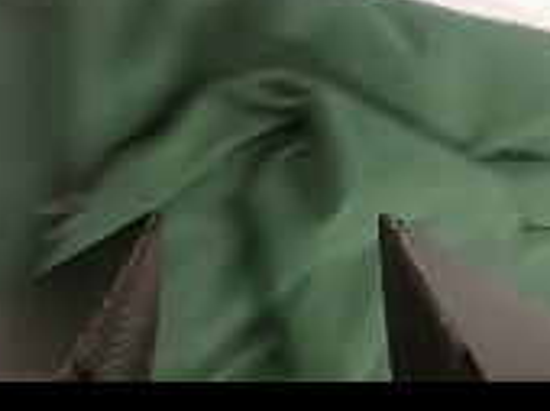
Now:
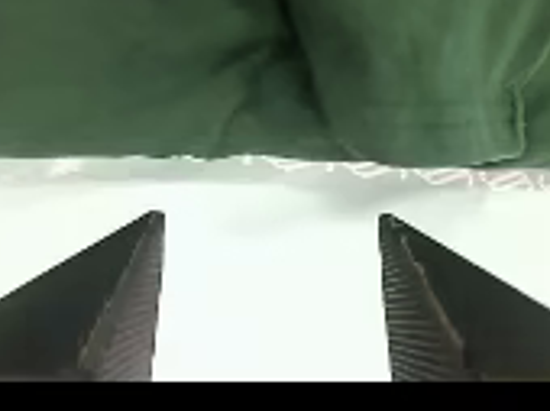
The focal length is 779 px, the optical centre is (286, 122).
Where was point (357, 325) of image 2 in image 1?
out of view
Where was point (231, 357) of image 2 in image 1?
out of view
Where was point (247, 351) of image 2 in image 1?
out of view
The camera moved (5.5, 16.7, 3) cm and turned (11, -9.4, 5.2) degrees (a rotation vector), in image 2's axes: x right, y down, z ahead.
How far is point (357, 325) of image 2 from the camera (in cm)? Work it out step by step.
In image 1: out of view, so can't triangulate
Depth: about 30.6 cm
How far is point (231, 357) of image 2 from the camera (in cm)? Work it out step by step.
In image 1: out of view, so can't triangulate
Depth: about 28.3 cm
